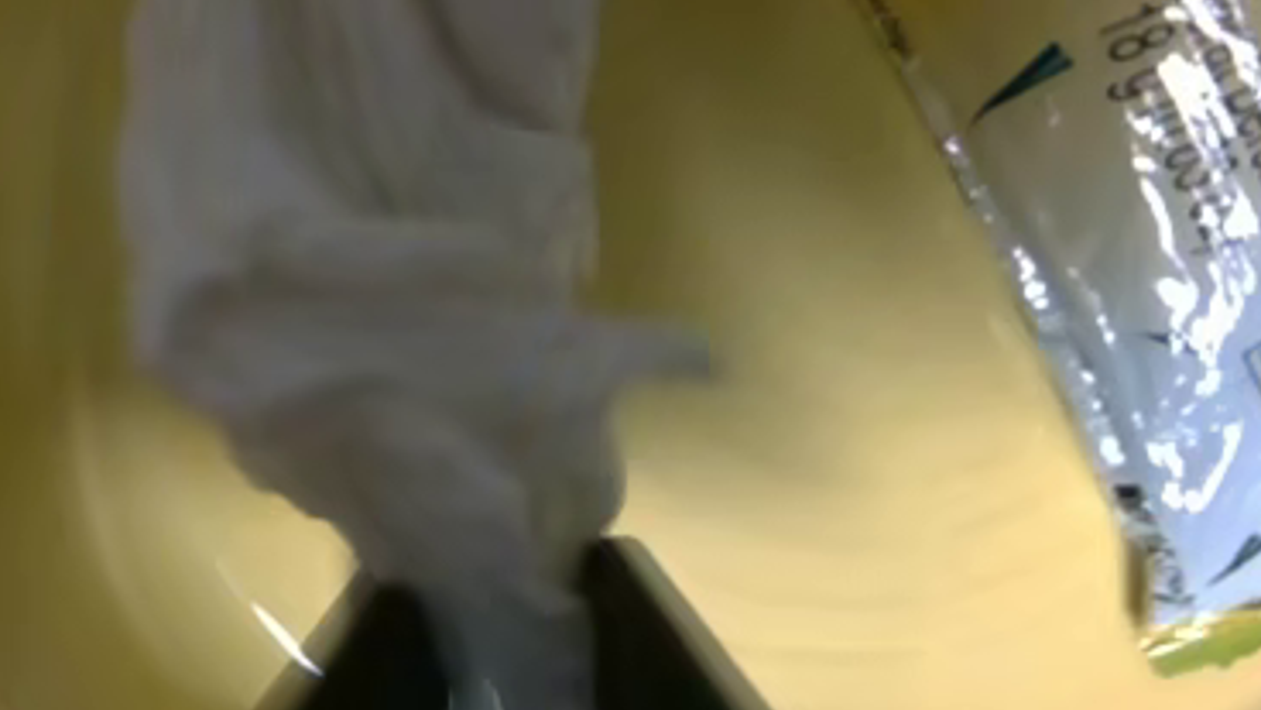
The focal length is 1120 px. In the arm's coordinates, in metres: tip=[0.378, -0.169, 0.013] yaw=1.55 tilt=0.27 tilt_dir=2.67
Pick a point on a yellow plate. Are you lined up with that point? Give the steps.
Yellow plate: pixel (868, 512)
Going straight down, the gripper lands at: (487, 597)
Error right in the image ≈ 0.042 m
Error up in the image ≈ -0.002 m
Image right, in the arm's axes = (cos(yaw), sin(yaw)) = (cos(1.55), sin(1.55)) = (0.021, 1.000)
Image up, in the arm's axes = (-sin(yaw), cos(yaw)) = (-1.000, 0.021)
Move = error right × image right + error up × image up = 0.042 × (0.021, 1.000) + (-0.002) × (-1.000, 0.021) = (0.003, 0.042) m
New position = tip + move = (0.378, -0.169) + (0.003, 0.042) = (0.381, -0.127) m
Distance to move = √(0.003² + 0.042²) = 0.042 m
Lined up (within 0.02 m)? 0.042 ≥ 0.02, so no
